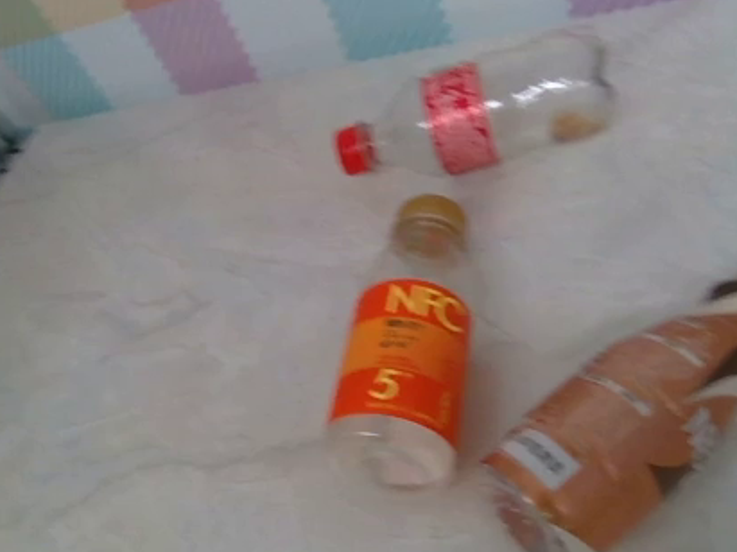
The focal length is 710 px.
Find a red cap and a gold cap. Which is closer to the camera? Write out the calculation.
Red cap: pixel (354, 140), depth ≈ 43.0 cm
Gold cap: pixel (429, 207), depth ≈ 37.3 cm
Compare the depths: 37.3 < 43.0
Closer to the camera: gold cap
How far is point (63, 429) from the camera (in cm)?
45.0
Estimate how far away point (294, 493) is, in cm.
35.5
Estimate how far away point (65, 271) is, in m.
0.55
